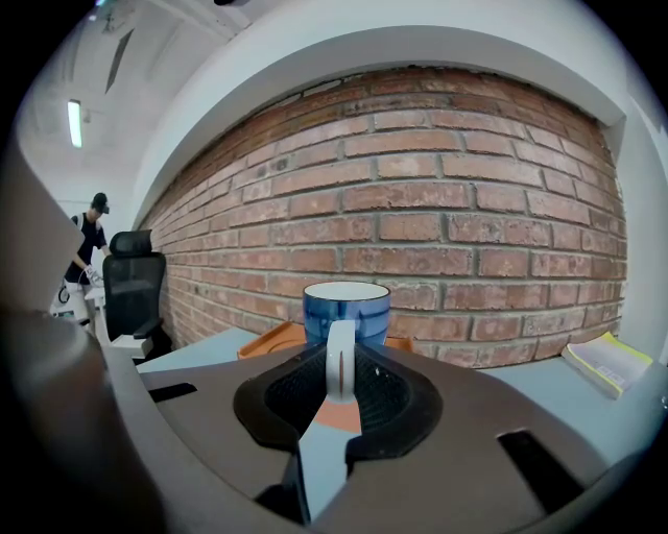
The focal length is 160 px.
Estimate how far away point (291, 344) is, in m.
0.230
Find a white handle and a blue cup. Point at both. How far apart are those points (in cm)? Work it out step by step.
White handle: pixel (339, 367), depth: about 9.2 cm
Blue cup: pixel (362, 302), depth: about 11.2 cm
Offset across the image: about 4.3 cm
Depth offset = 11.2 - 9.2 = 2.0 cm
Distance = sqrt(offset across the image^2 + depth offset^2) = sqrt(4.3^2 + 2.0^2) = 4.7 cm
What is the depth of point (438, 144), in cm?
22.0
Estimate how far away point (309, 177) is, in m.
0.309
